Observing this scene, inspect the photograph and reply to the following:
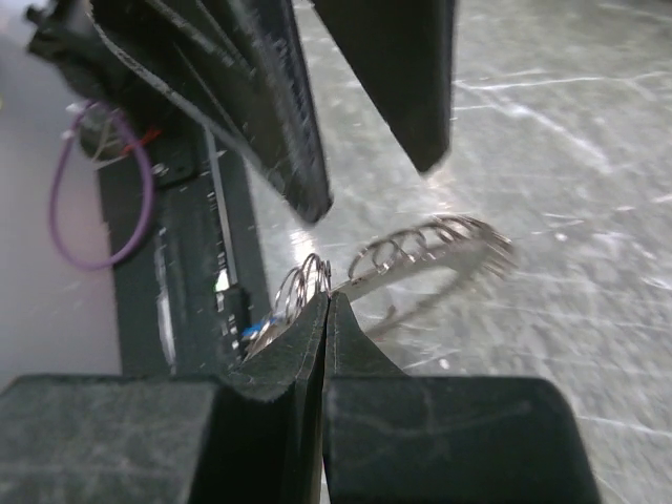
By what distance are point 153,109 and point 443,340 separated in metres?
0.362

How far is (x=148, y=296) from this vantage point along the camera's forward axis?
0.397 meters

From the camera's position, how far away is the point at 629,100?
355 mm

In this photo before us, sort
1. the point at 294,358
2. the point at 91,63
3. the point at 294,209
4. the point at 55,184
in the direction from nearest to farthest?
the point at 294,358 < the point at 294,209 < the point at 91,63 < the point at 55,184

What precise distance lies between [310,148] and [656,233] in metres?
0.342

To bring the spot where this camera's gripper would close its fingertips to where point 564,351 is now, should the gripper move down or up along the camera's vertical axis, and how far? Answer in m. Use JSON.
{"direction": "down", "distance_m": 0.060}

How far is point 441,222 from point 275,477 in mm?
331

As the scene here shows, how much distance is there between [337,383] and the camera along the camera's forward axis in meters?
0.034

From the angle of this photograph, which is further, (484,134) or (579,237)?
(484,134)

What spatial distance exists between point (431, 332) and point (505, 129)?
19.4 cm

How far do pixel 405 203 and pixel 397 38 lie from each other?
0.255 meters

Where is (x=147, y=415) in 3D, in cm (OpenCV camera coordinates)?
(-1.5, 1.3, 3.2)

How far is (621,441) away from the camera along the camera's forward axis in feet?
0.978

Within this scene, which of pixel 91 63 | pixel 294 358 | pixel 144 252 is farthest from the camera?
pixel 144 252

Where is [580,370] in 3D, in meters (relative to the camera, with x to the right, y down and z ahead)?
(0.181, 0.092, 0.314)

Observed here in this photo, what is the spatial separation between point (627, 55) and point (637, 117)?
0.062m

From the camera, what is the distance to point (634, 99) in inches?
13.95

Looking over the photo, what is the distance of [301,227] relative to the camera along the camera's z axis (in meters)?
0.387

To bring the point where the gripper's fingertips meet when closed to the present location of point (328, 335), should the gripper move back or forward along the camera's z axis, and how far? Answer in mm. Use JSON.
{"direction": "back", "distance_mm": 47}

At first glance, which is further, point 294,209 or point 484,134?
point 484,134

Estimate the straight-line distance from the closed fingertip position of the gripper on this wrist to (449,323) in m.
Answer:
0.217

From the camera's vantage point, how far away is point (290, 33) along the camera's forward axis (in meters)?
0.089

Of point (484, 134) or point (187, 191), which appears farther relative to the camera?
point (187, 191)

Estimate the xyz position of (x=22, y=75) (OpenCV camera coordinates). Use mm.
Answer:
(-396, -215, 504)

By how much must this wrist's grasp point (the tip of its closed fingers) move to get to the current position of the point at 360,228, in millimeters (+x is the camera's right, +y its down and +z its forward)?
(21, -38, 226)

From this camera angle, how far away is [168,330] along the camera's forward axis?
1.261 feet

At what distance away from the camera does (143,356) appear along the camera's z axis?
0.383m
